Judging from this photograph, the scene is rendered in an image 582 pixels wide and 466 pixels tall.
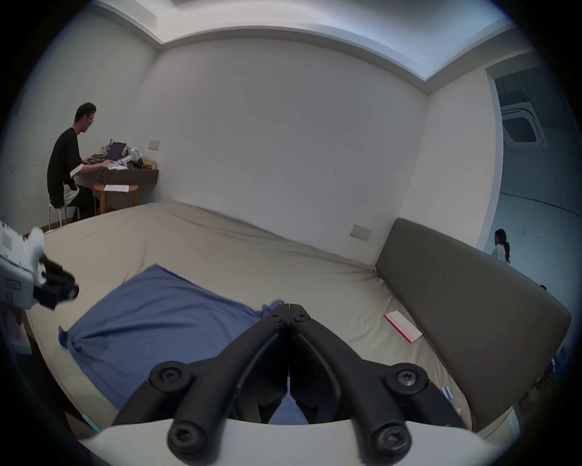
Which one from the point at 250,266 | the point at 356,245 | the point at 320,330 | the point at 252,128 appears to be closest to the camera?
the point at 320,330

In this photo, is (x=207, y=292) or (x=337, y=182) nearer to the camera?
(x=207, y=292)

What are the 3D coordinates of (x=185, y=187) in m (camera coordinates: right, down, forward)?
(-0.970, -0.428, 1.358)

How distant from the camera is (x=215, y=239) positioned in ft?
3.174

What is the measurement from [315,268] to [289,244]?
33.4 centimetres

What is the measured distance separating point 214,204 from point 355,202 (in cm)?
119.2

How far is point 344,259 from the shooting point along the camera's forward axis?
54.64 inches

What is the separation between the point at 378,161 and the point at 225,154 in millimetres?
1271

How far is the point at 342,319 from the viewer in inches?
25.61

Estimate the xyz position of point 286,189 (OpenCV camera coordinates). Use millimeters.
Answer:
(-37, -347, 1327)

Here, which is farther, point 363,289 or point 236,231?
point 236,231

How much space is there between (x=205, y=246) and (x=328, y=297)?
68.3cm

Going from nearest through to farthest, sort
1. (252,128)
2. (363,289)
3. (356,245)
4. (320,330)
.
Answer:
(320,330) → (363,289) → (252,128) → (356,245)

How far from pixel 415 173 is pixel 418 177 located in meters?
0.075

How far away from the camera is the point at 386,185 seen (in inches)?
49.89

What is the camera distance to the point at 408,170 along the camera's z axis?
3.986 feet

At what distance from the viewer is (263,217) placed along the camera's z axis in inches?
54.88

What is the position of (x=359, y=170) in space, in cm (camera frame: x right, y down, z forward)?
(55.2, -50.2, 125.4)

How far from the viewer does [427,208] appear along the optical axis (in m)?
0.979

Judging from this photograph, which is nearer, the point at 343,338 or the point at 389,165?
the point at 343,338

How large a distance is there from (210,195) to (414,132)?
191.9cm

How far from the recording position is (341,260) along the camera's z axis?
4.347 ft

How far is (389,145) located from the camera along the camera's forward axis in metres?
1.177
